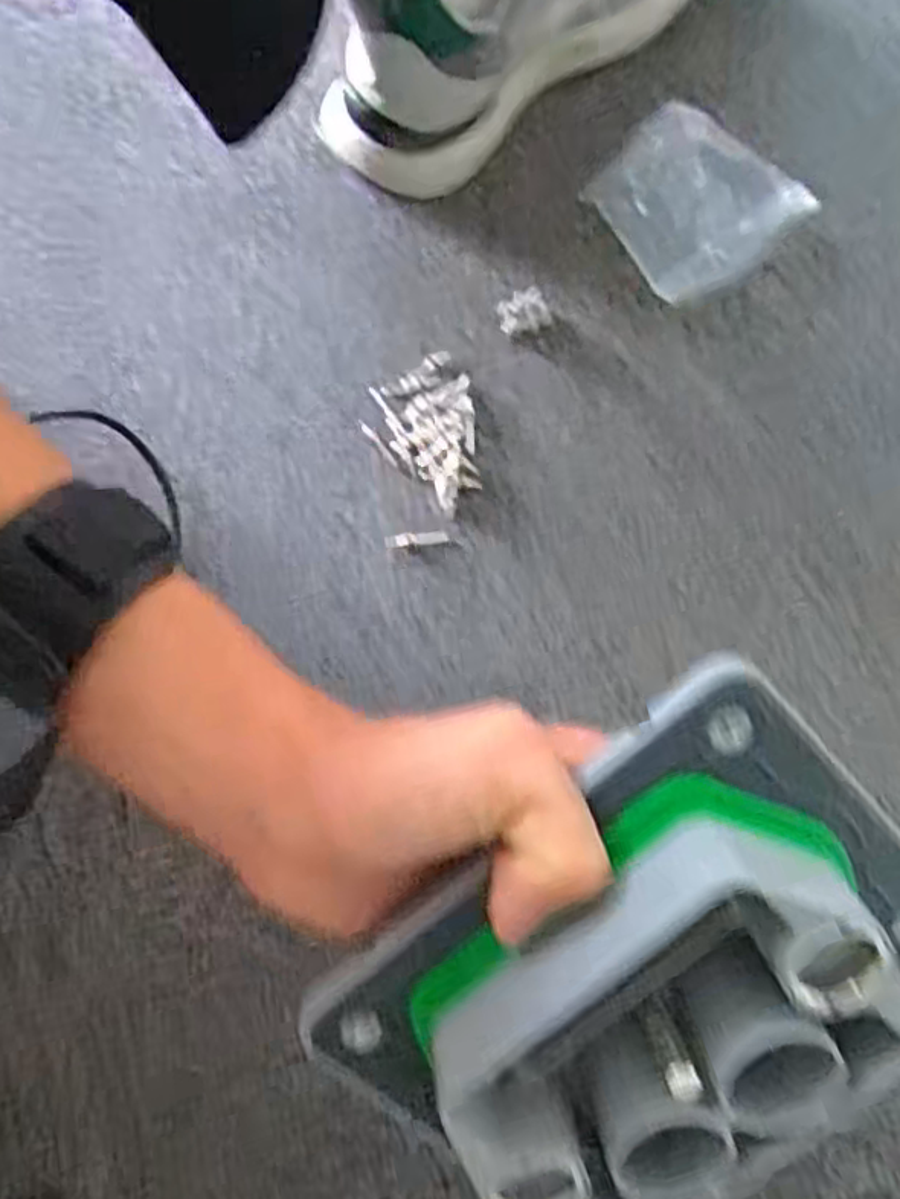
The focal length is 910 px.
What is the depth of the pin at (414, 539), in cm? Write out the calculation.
Opposite edges: (386, 543), (451, 540)
Actual size ≈ 3.3 cm
Size in pixels = √((451 − 386)² + (543 − 540)²) = 65 px
Distance = focal length × actual size ÷ size in pixels = 910 × 3.3 ÷ 65 = 46.2 cm
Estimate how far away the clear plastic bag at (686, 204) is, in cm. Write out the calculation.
Opposite edges: (635, 129), (761, 264)
Actual size ≈ 10.2 cm
Size in pixels = √((761 − 635)² + (264 − 129)²) = 185 px
Distance = focal length × actual size ÷ size in pixels = 910 × 10.2 ÷ 185 = 50.2 cm
